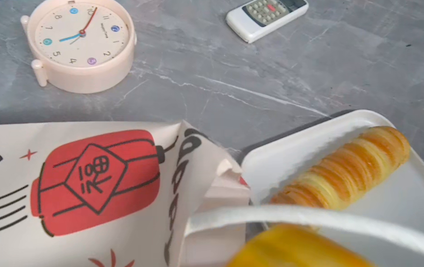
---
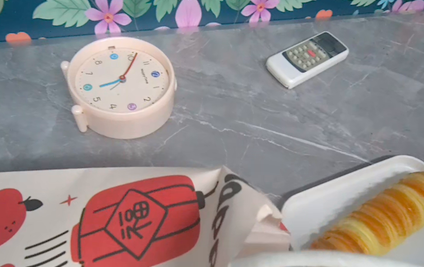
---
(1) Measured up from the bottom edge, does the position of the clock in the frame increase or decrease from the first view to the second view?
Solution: decrease
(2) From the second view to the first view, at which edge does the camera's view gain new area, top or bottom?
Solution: bottom
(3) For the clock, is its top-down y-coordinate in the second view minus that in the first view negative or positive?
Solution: positive
